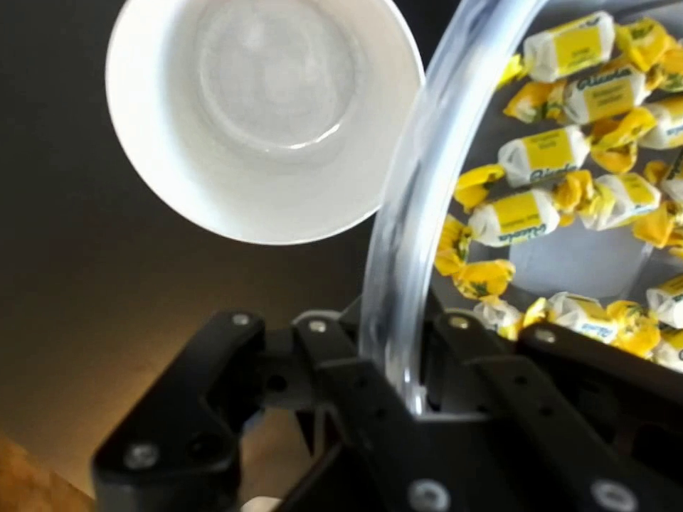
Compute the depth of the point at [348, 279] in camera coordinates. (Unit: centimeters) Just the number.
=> 42.3
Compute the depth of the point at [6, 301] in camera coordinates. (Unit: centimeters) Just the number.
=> 45.9
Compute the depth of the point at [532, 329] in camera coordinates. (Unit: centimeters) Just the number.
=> 12.9
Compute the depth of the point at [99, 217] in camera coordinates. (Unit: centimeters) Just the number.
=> 40.0
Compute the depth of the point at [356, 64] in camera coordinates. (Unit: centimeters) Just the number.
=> 31.3
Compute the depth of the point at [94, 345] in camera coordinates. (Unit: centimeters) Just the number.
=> 48.4
